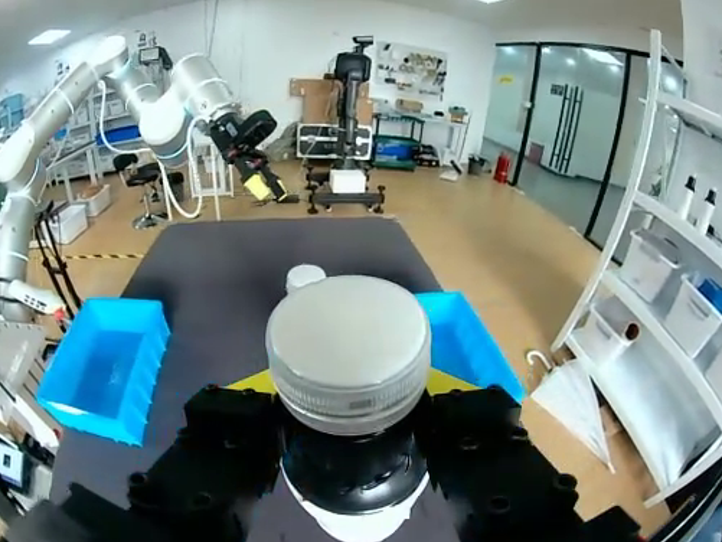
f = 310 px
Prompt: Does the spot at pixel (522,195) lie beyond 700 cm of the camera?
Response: no

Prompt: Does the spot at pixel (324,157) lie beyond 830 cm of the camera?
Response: no

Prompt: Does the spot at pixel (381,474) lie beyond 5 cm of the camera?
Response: yes

